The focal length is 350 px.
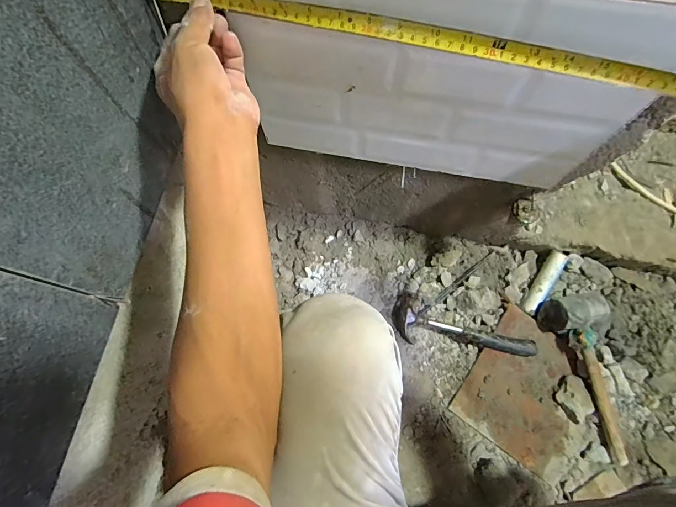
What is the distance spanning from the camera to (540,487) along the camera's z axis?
63.8 cm

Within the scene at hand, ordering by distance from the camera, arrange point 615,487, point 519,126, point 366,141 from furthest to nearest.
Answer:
1. point 615,487
2. point 366,141
3. point 519,126

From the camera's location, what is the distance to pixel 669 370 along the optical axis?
684 mm

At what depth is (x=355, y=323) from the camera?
285 mm

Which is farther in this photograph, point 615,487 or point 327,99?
point 615,487

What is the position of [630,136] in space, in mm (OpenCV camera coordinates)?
(325, -130, 390)

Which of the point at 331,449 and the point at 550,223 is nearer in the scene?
the point at 331,449

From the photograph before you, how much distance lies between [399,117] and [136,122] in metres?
0.276

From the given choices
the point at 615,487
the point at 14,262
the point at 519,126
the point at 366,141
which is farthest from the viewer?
the point at 615,487

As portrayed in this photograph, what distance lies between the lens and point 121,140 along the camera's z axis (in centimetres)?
31.7

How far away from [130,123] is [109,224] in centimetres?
9.5

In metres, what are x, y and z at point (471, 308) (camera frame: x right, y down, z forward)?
(0.264, 0.109, 0.694)

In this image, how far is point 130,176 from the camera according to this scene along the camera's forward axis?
0.336 meters

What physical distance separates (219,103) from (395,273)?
20.33 inches

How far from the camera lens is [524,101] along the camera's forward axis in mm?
351

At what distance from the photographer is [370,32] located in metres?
0.289

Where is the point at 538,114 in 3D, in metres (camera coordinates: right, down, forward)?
(0.209, -0.145, 0.366)

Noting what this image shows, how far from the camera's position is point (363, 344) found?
27.5cm

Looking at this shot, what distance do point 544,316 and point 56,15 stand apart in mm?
820

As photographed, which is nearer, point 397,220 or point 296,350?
point 296,350

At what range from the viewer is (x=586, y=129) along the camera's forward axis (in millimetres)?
373

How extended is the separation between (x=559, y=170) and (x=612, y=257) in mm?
372

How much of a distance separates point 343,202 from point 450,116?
31.7 centimetres
